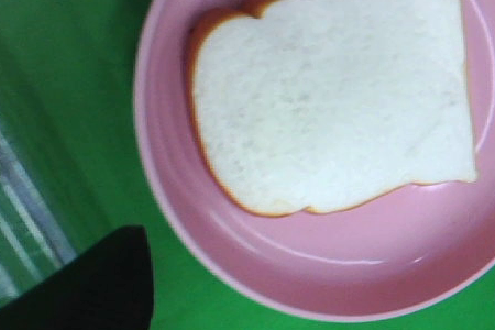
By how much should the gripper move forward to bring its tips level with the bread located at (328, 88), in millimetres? Still 120 millimetres.
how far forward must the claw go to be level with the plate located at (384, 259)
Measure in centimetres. About 13.3 centimetres.
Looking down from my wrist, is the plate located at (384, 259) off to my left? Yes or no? No
